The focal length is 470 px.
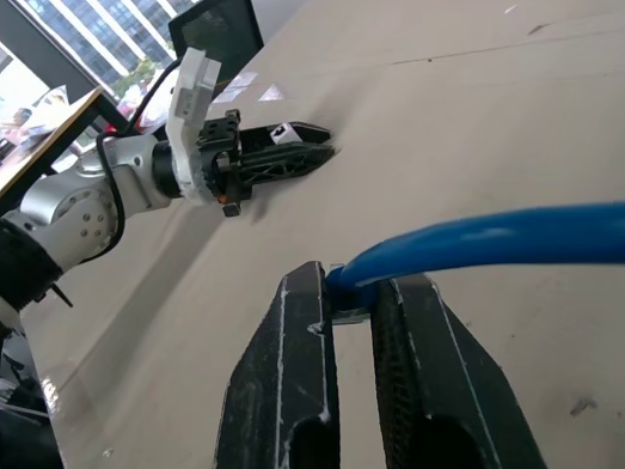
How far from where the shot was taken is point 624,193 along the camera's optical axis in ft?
0.617

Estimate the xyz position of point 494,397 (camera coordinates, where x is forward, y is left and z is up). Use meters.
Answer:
(0.062, -0.023, -0.021)

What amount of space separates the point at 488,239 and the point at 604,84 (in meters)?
0.228

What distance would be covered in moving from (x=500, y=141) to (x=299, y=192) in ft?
0.479

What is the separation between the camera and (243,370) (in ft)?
0.219

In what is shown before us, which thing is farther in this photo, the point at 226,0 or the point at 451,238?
the point at 226,0

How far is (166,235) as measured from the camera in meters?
0.435

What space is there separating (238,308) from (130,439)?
97 millimetres

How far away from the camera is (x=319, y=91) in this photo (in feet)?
1.458

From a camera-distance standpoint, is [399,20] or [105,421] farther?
[399,20]

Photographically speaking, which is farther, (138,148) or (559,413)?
(138,148)

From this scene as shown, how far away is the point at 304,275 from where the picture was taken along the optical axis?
3.36 inches

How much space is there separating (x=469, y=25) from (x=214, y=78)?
7.68 inches

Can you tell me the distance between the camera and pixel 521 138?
24.2 cm

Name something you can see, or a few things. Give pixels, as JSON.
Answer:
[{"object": "blue cable", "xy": [522, 235]}]

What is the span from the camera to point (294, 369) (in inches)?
2.50

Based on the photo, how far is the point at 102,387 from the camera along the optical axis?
0.330 metres

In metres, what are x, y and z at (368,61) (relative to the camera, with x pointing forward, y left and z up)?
(0.423, -0.051, 0.156)
